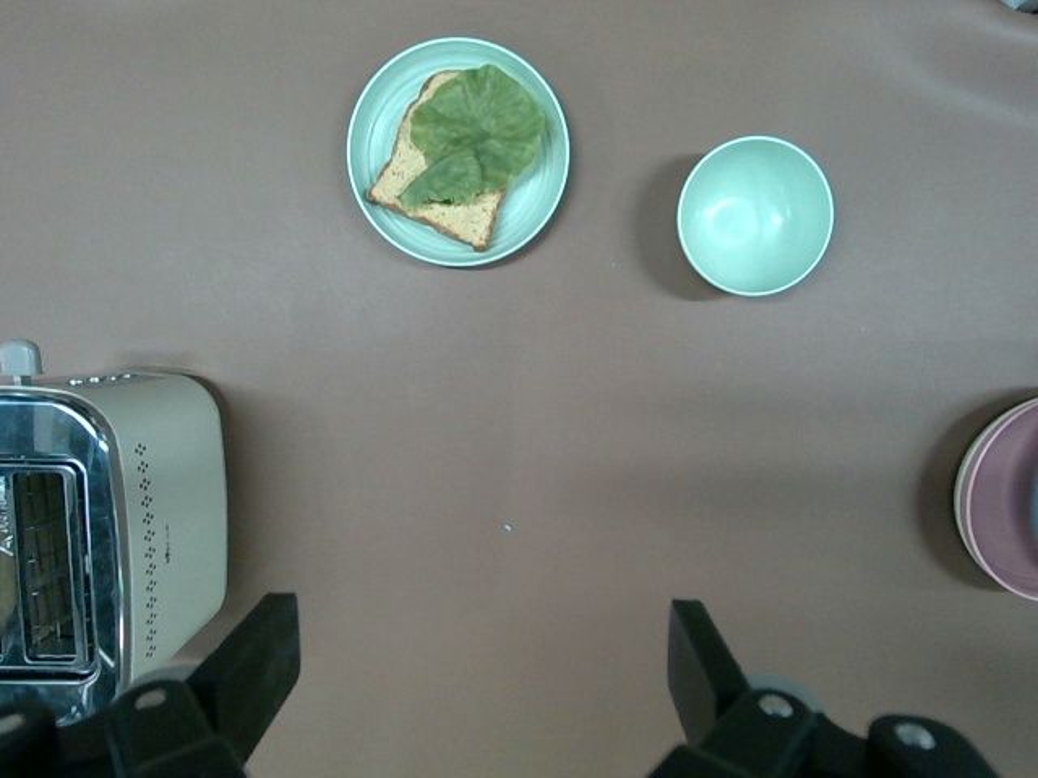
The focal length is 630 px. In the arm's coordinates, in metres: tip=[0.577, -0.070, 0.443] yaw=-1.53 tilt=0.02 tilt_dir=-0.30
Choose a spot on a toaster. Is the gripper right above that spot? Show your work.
Toaster: pixel (114, 474)
Spot straight below the gripper: (511, 428)
Offset right in the picture ≈ -0.275 m
Offset up in the picture ≈ -0.007 m
Picture right, in the arm's axes = (cos(yaw), sin(yaw)) = (cos(-1.53), sin(-1.53)) = (0.041, -0.999)
Picture up, in the arm's axes = (-sin(yaw), cos(yaw)) = (0.999, 0.041)
Move = offset right × picture right + offset up × picture up = -0.275 × (0.041, -0.999) + (-0.007) × (0.999, 0.041) = (-0.018, 0.274) m
Goal = tip + move = (0.577, -0.070) + (-0.018, 0.274) = (0.559, 0.204) m
Distance to move = √((-0.018)² + 0.274²) = 0.275 m
Lined up (within 0.02 m)? 0.275 ≥ 0.02, so no
